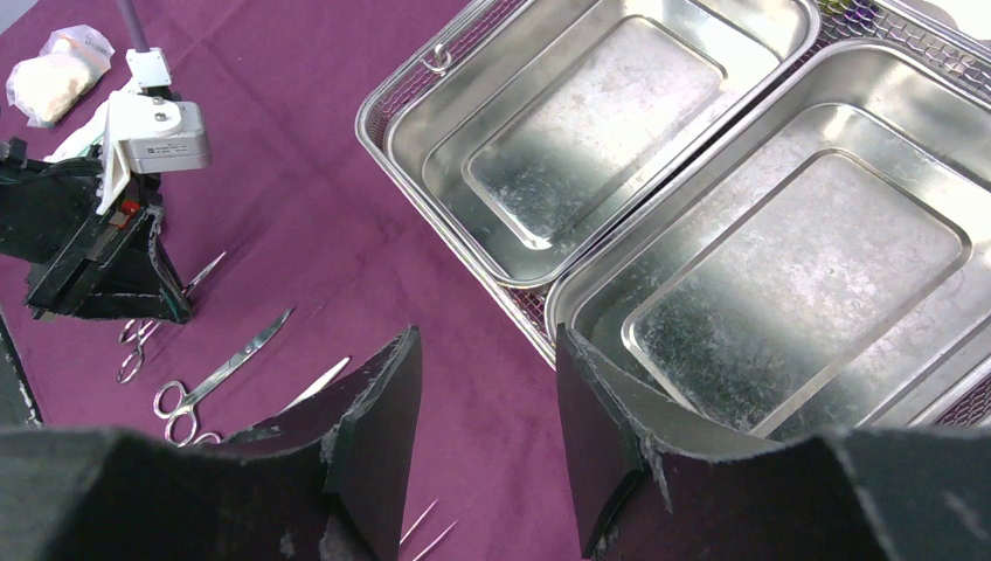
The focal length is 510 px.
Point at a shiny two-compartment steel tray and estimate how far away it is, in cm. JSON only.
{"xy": [782, 291], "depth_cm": 28.3}
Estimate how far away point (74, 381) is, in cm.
41.1
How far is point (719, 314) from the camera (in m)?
0.288
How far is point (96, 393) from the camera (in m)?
0.402
